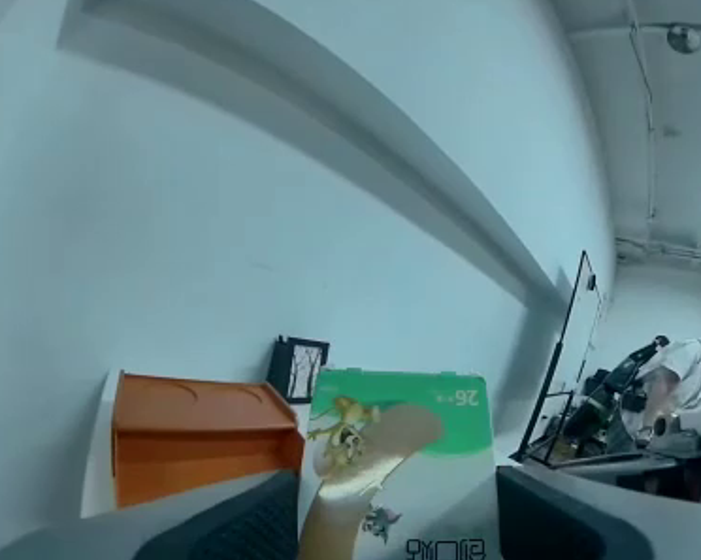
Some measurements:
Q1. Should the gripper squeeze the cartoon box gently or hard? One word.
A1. Gently

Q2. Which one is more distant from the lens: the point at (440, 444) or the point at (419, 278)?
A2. The point at (419, 278)

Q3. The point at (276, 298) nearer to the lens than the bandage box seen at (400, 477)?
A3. No

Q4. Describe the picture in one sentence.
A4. A gripper's dark fingers are on either side of a green and white box with cartoon characters, with an open orange container and a small black-framed item near a pale wall.

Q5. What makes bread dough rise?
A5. Yeast, usually.

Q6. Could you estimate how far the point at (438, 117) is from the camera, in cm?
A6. Approximately 79.3 cm

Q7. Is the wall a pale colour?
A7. Yes, it's pale.

